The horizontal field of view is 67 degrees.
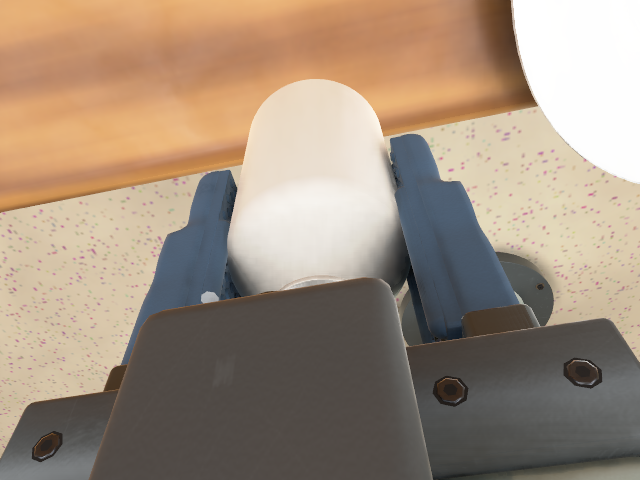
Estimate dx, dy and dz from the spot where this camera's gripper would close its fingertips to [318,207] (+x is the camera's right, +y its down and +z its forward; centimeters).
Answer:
(0.1, 0.9, -4.7)

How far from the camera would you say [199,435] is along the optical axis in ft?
0.15

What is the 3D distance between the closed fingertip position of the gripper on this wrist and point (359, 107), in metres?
0.03

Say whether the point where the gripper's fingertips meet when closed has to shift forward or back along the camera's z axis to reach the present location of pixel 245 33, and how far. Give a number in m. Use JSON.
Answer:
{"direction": "forward", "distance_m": 0.057}

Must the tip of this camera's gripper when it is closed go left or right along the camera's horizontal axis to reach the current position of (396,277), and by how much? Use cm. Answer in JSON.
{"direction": "right", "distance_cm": 2.0}

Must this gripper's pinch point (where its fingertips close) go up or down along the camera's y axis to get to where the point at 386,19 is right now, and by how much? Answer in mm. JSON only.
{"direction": "up", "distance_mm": 81}

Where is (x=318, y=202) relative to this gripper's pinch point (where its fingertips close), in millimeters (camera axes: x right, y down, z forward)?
(1, 8, -47)

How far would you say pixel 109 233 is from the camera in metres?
1.33

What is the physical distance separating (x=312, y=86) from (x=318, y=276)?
3.20 inches

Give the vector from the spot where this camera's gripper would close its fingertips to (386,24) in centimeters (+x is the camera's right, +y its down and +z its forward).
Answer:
(3.1, -8.0, 5.7)

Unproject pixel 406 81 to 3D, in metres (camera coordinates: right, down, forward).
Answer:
(0.042, -0.076, 0.230)

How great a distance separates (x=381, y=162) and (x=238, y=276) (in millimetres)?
51

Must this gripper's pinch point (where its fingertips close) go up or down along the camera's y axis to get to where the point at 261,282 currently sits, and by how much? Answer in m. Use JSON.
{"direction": "down", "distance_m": 0.027}

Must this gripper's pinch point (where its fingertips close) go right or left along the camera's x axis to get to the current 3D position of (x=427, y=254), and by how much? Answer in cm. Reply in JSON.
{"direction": "right", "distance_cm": 2.4}

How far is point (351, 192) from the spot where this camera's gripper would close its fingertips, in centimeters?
4.6

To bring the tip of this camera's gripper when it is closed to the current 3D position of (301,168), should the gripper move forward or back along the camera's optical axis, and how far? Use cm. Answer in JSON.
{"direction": "back", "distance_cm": 3.9}

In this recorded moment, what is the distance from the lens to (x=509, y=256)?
141.0cm

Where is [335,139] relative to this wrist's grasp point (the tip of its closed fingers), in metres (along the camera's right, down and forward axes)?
(0.005, -0.011, -0.027)

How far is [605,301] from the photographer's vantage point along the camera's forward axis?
5.140 feet

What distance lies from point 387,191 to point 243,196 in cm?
3.7
